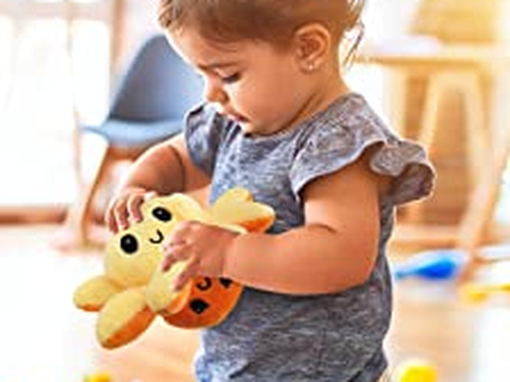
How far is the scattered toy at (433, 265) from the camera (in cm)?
410.5
